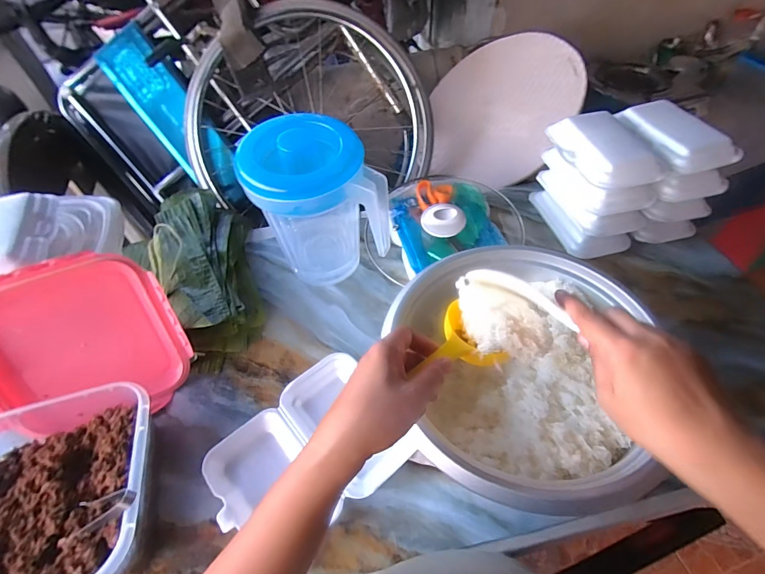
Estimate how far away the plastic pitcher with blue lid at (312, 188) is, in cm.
58.2
